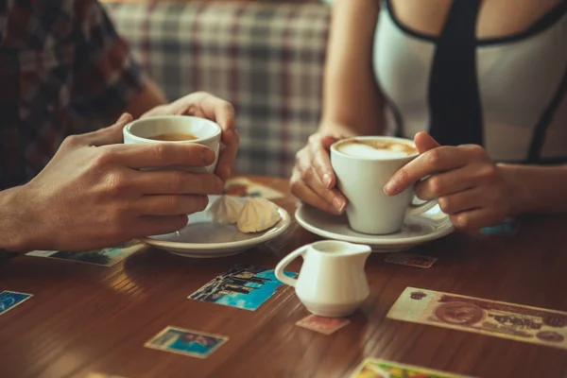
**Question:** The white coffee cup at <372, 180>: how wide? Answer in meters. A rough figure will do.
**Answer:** 0.08

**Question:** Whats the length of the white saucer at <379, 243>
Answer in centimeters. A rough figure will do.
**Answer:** 15

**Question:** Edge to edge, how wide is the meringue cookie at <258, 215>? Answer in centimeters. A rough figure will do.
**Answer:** 4

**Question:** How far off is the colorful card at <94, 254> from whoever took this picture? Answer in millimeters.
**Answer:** 1088

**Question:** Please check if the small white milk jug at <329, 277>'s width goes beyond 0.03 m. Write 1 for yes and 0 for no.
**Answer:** 1

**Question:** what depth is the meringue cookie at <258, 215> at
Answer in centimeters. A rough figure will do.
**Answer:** 111

